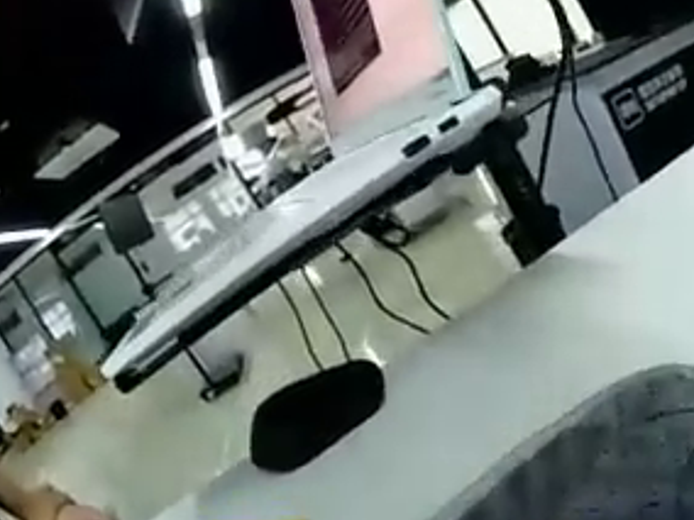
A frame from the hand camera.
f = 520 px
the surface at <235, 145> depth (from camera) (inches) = 207.7
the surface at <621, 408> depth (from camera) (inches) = 6.1
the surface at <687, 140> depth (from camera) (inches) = 69.0
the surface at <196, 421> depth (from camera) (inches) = 117.8
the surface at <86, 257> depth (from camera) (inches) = 203.4
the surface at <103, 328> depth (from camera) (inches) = 204.1
